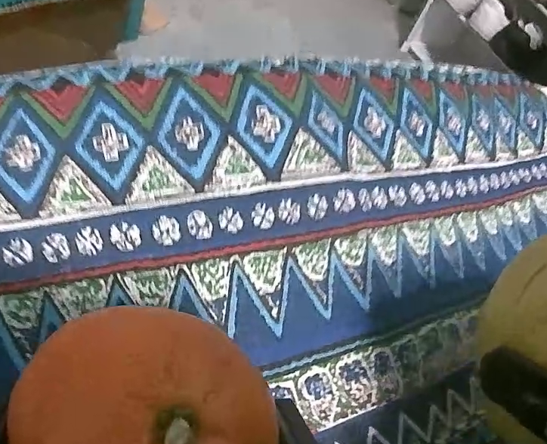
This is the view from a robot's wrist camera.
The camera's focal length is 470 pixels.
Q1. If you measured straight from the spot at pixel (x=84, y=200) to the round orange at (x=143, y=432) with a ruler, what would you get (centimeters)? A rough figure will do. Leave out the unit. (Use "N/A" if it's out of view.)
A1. 12

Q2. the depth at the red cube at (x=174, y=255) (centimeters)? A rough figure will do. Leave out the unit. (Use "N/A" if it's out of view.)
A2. N/A

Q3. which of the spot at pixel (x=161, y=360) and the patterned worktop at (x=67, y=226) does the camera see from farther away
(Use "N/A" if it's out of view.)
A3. patterned worktop at (x=67, y=226)

